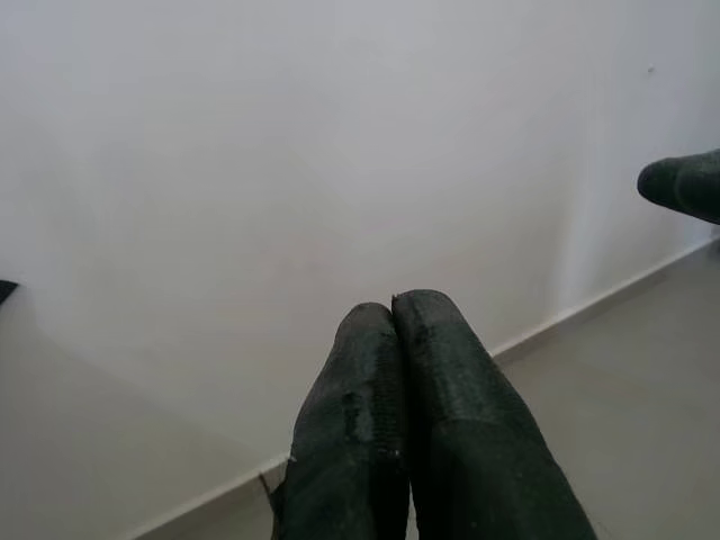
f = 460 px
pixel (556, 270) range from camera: 1.039 meters.
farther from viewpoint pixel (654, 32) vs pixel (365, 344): Pixel (654, 32).
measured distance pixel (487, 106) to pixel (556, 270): 0.454 meters.
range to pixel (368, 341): 0.074 meters.
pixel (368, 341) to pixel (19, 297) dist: 0.626 meters.
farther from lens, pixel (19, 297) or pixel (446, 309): Pixel (19, 297).
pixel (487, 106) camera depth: 0.761 meters.
